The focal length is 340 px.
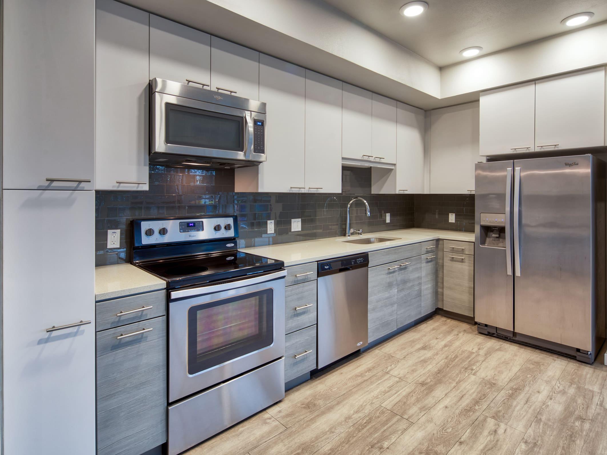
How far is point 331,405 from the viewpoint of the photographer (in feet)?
7.04

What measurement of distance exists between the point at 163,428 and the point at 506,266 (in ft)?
9.57

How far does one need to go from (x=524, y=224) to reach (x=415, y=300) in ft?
3.75

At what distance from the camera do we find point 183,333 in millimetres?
1678

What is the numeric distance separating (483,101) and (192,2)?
2.87 meters

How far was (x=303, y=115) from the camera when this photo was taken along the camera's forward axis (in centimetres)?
268

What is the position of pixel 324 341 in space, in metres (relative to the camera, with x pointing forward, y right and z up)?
(2.47, 0.15, -0.82)

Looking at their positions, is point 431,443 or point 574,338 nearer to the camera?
point 431,443

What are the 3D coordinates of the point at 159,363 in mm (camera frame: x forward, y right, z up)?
(1623, -688, -649)

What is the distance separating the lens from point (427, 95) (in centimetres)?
353

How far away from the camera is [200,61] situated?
6.79ft

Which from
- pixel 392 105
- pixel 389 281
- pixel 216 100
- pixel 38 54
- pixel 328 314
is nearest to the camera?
pixel 38 54

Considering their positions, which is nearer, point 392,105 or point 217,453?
point 217,453

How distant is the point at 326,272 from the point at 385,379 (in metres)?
0.87

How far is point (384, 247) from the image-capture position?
9.55 ft

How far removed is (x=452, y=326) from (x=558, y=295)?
3.18 ft

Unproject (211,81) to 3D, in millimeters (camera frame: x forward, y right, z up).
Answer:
(2119, -575, 907)

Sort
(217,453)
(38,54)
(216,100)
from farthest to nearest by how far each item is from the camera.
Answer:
1. (216,100)
2. (217,453)
3. (38,54)

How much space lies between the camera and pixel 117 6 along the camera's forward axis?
69.1 inches

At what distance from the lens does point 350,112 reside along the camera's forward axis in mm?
3100

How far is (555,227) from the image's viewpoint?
9.23ft

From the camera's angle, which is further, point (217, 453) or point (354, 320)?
point (354, 320)

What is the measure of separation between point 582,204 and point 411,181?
155 centimetres
